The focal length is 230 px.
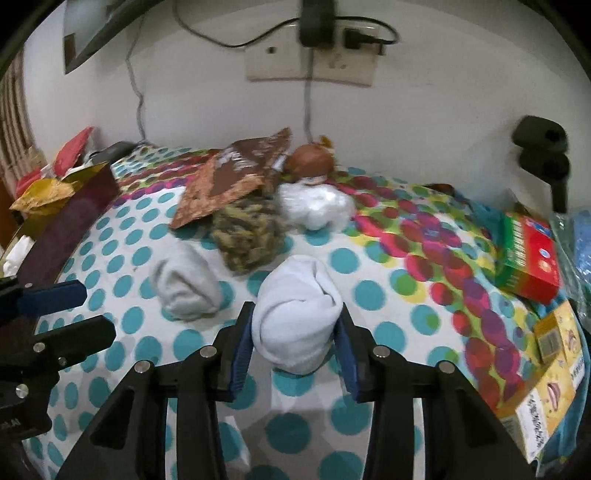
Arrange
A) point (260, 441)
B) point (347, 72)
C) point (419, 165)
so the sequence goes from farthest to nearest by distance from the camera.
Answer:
point (419, 165) → point (347, 72) → point (260, 441)

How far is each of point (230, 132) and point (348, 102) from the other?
19.4 cm

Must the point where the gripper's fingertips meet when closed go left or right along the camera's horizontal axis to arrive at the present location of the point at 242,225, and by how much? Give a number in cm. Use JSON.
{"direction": "left", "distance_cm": 3.5}

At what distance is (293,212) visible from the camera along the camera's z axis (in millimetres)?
184

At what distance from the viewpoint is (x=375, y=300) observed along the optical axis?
0.151 m

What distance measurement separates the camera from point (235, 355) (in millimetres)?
76

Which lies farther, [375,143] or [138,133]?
[138,133]

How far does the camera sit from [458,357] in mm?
114

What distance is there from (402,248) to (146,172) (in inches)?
15.55

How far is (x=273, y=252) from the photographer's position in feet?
0.524

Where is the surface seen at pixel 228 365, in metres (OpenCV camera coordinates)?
(-0.024, 0.040, 0.070)

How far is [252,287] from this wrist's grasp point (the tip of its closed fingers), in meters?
0.046

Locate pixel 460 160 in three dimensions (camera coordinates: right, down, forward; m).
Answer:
(0.214, -0.117, 0.220)

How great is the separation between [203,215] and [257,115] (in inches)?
8.09

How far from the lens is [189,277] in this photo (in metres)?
0.118

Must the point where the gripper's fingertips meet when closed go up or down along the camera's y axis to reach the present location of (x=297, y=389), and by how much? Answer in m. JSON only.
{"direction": "down", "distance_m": 0.042}

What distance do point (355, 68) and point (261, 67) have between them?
0.411 feet

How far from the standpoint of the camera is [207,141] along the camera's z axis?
350 mm

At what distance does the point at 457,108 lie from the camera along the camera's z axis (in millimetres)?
177

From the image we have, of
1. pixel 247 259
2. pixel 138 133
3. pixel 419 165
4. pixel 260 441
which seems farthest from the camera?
pixel 138 133

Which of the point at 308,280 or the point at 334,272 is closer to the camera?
the point at 308,280

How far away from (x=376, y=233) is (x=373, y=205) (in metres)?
0.044

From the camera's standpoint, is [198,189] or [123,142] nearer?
[198,189]

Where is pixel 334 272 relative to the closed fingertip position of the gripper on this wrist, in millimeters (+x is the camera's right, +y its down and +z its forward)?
(28, -20, 40)

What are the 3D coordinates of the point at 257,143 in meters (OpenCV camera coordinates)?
(-0.040, -0.113, 0.219)

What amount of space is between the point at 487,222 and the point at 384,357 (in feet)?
0.858

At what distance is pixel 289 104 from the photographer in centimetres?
26.2
